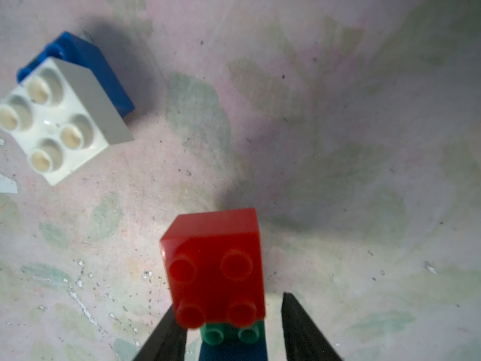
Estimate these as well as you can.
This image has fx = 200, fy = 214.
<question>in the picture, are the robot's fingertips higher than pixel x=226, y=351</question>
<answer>yes</answer>
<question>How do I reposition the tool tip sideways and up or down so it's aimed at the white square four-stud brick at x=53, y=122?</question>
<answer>6.5 cm to the left, then 7.4 cm up</answer>
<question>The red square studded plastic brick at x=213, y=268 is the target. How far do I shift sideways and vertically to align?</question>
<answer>0.5 cm to the left, then 3.8 cm up</answer>
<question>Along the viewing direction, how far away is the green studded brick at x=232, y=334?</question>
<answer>about 9.4 cm</answer>
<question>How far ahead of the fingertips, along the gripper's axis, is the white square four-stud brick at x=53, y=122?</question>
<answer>about 1.3 cm</answer>
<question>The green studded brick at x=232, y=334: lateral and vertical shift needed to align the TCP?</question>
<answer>0.1 cm to the right, then 1.2 cm down</answer>
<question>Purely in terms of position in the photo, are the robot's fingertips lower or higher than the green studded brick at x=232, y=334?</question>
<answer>higher</answer>
